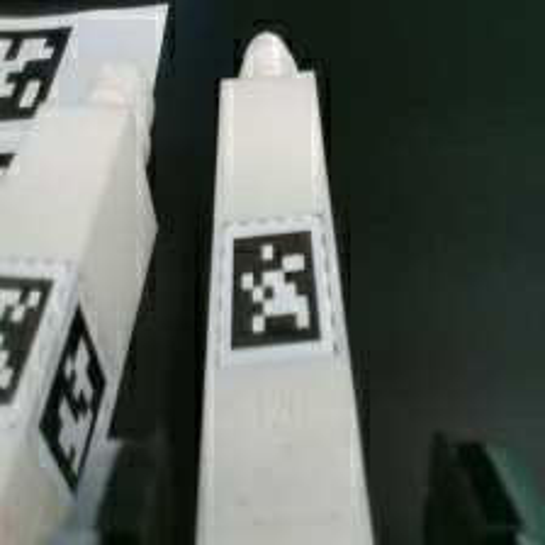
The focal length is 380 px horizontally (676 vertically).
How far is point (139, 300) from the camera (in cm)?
12.5
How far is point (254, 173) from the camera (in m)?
0.103
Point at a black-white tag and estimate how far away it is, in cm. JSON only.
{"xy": [276, 283], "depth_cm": 8.5}
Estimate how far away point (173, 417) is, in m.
0.107
